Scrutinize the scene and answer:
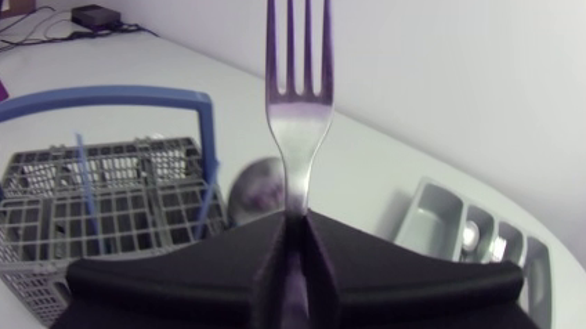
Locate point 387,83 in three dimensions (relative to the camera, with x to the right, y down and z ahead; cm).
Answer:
(21.4, -18.1, 67.1)

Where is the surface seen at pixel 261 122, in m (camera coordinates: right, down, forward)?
(-0.064, -0.086, 0.635)

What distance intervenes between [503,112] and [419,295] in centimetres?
69.6

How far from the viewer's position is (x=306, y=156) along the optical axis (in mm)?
97

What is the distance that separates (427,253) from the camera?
1.422ft

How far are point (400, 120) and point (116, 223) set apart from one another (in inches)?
24.90

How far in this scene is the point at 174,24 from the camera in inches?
34.90

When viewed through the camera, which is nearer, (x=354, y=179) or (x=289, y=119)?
(x=289, y=119)

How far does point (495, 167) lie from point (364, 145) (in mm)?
328

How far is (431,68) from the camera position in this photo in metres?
0.606

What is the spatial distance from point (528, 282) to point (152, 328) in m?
0.582

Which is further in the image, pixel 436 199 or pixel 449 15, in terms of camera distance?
pixel 449 15

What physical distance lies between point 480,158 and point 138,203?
0.687 m

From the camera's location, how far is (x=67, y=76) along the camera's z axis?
23.99 inches

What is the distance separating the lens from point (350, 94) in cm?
72.8

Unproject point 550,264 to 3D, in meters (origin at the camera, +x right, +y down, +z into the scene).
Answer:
(0.419, 0.179, 0.368)

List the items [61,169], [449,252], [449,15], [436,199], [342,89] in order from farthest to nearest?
[342,89] → [449,15] → [436,199] → [449,252] → [61,169]

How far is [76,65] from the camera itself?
0.661 metres

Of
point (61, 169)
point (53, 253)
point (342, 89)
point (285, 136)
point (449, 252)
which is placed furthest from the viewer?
point (342, 89)

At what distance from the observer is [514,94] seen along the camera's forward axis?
1.762 ft

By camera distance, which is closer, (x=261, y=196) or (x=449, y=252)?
(x=261, y=196)

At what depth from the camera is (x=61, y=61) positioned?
0.664 metres

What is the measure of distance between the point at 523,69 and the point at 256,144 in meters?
0.572
